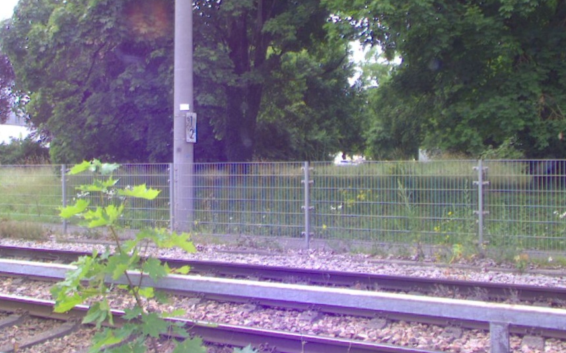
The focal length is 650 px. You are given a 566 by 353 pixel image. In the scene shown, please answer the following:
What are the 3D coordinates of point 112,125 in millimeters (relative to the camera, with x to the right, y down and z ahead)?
(-5083, -1450, 18806)

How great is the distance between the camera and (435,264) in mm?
9393

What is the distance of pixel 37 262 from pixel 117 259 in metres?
1.38

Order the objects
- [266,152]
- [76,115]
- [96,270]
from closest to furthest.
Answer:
[96,270], [76,115], [266,152]

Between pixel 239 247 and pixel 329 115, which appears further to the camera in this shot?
pixel 329 115

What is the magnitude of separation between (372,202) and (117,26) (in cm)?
682

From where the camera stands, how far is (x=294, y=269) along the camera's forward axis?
332 inches

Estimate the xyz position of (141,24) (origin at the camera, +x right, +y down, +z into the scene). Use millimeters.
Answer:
(-3239, -3324, 14425)

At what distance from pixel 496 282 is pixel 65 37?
34.9 ft

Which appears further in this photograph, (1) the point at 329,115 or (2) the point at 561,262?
(1) the point at 329,115

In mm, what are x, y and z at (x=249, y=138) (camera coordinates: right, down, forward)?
(-1115, -1163, 20865)

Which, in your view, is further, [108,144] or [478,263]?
[108,144]

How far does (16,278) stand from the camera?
8.30m

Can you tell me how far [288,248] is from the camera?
10835mm

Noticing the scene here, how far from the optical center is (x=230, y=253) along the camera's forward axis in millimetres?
10540

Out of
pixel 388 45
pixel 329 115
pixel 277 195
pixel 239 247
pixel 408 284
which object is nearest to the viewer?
pixel 408 284

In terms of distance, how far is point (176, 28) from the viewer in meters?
13.7

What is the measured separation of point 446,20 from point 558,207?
4.02 meters

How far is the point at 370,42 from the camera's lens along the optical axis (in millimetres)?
12530

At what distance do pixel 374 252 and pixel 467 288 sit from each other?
262cm

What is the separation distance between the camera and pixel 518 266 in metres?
9.17

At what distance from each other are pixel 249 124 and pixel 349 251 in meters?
11.0

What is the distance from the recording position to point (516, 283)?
8.43m
